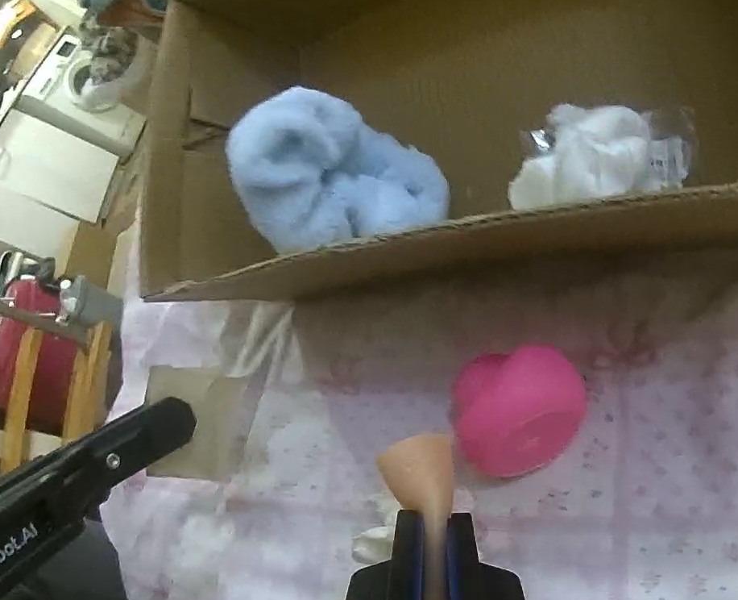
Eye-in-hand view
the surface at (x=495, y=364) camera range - 6.5 in
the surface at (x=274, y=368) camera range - 10.5 in
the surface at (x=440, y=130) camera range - 9.3 in
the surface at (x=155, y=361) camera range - 13.7 in
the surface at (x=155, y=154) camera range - 9.0 in
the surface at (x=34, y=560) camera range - 3.6 in
